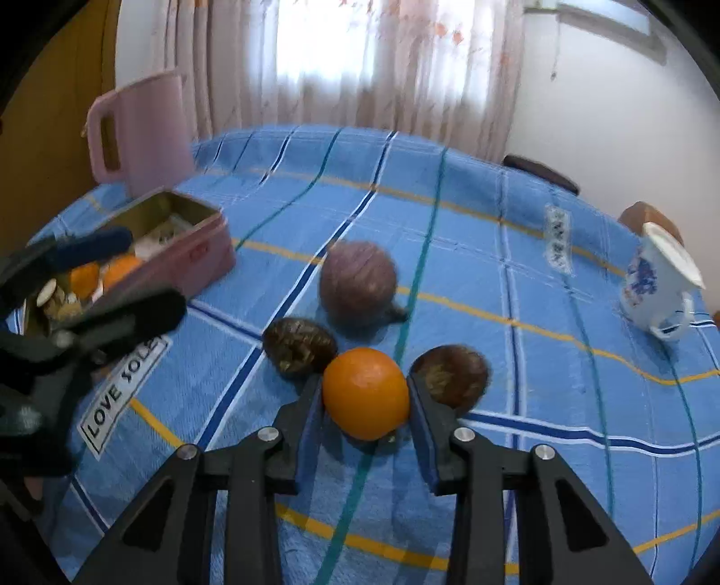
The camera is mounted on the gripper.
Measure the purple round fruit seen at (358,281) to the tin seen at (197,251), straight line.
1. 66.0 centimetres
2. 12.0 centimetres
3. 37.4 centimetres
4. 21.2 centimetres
2
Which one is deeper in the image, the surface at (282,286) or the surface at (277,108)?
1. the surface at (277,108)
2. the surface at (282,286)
1
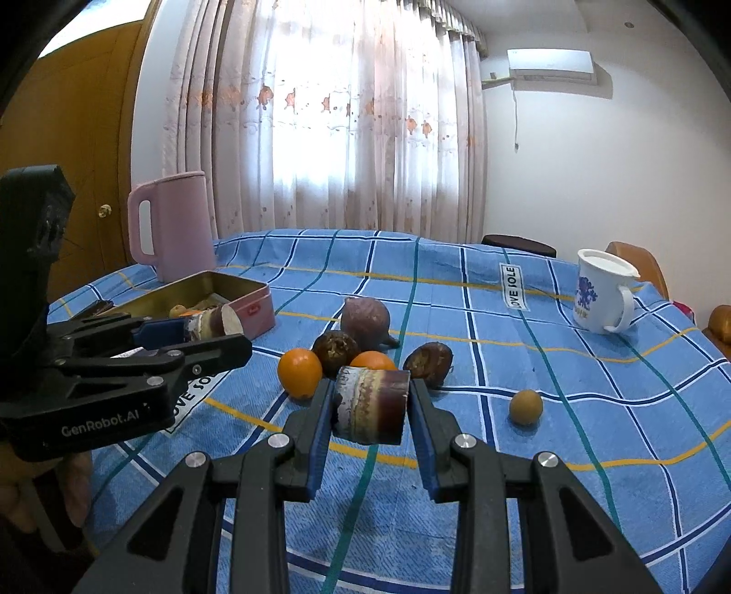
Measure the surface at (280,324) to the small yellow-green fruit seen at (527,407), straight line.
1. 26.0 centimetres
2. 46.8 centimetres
1
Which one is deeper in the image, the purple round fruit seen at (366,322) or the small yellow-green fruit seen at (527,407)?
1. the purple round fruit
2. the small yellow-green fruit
1
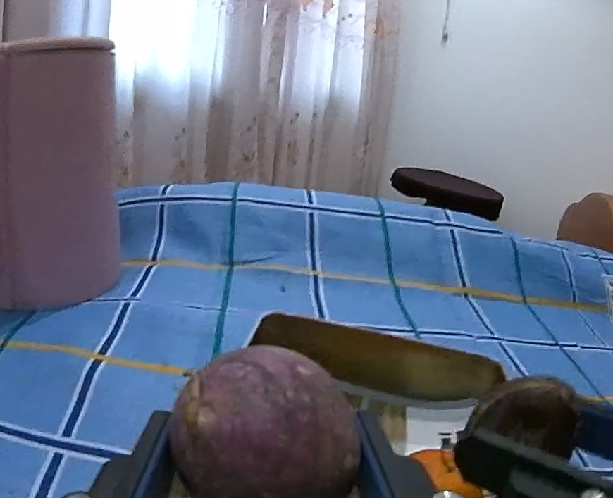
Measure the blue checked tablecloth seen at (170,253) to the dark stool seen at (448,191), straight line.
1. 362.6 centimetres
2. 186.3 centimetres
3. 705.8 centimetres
2
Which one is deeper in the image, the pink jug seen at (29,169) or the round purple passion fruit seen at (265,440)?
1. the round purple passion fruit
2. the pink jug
2
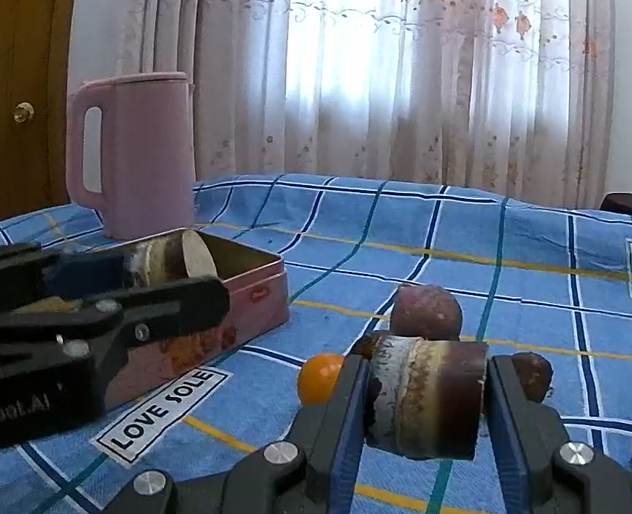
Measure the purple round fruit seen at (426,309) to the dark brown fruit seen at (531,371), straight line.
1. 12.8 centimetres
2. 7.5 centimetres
2
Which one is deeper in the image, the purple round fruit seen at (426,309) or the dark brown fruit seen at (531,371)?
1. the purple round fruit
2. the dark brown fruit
1
